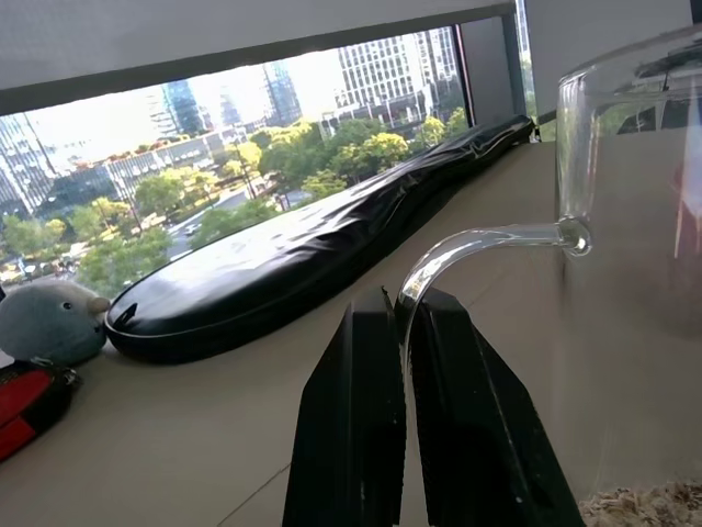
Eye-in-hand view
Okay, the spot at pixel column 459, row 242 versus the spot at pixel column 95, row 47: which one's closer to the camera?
the spot at pixel column 459, row 242

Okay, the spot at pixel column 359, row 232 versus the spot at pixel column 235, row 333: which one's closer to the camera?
the spot at pixel column 235, row 333

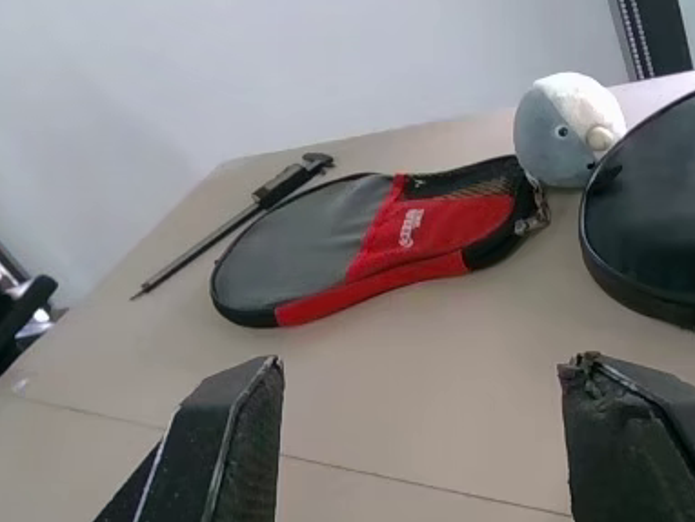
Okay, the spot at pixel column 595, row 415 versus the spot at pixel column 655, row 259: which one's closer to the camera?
the spot at pixel column 595, row 415

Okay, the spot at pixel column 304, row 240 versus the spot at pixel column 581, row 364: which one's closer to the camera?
the spot at pixel column 581, row 364

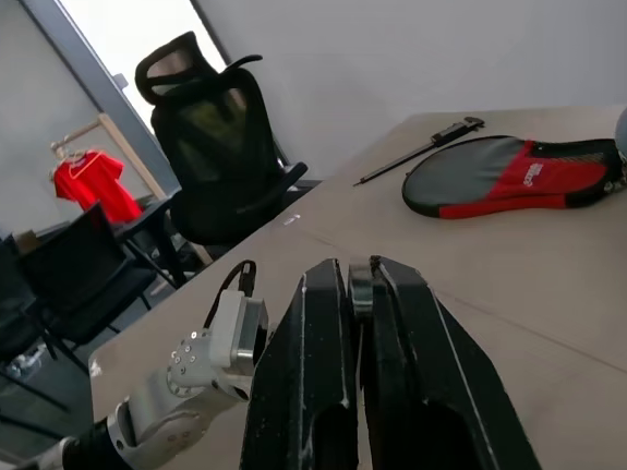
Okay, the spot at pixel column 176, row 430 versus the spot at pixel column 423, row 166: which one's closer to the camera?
the spot at pixel column 176, row 430

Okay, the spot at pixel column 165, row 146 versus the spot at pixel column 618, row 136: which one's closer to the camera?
the spot at pixel column 618, row 136

